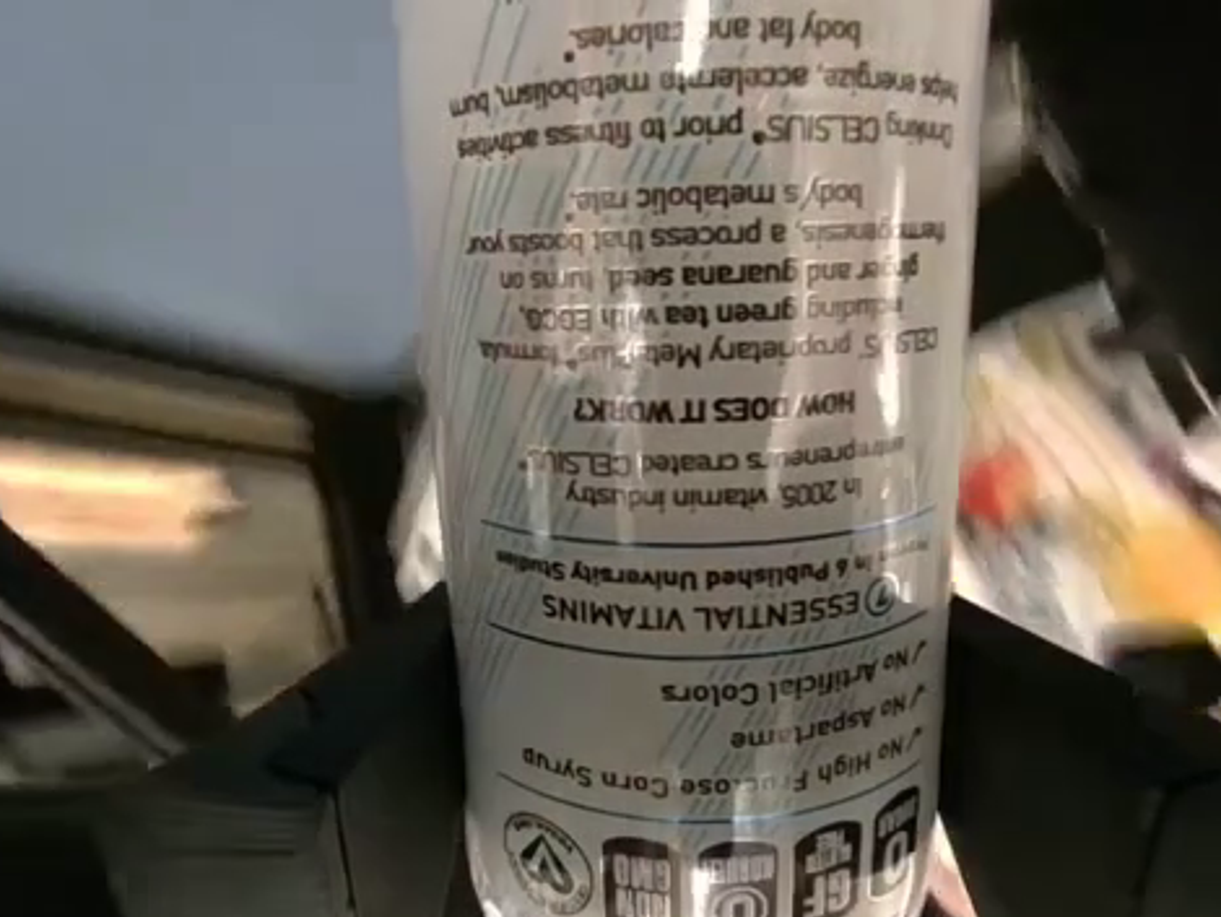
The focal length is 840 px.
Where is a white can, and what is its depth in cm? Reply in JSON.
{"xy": [694, 157], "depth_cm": 6.5}
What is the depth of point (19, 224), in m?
0.27
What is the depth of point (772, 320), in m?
0.07
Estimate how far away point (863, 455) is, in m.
0.07
